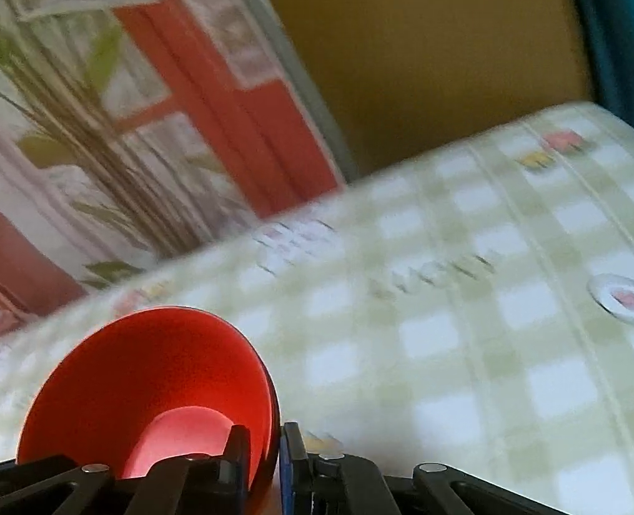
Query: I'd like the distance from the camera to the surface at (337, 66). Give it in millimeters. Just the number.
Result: 494
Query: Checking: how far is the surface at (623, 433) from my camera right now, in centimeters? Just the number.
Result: 18.3
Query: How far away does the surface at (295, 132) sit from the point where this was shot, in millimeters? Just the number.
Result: 475
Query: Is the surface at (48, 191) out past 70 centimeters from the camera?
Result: No
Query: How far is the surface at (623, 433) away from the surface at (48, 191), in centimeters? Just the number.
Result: 59.5
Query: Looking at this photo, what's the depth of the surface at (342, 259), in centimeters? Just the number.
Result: 38.5
